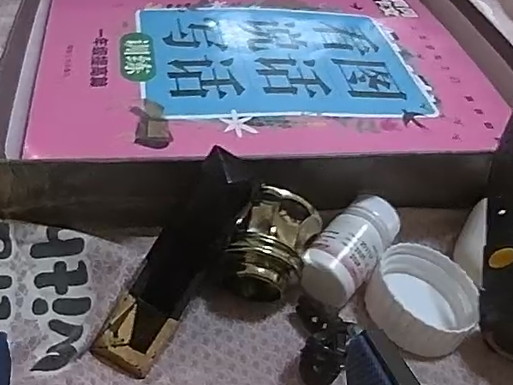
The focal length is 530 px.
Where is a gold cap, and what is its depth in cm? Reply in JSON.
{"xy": [269, 242], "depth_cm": 19.6}
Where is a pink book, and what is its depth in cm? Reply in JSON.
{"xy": [260, 70], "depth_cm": 29.4}
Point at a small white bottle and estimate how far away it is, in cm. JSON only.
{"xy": [350, 246], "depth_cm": 20.3}
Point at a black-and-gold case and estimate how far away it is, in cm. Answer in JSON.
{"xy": [166, 285], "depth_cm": 18.5}
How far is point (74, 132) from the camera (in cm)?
25.1
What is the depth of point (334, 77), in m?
0.296
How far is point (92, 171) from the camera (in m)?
0.202
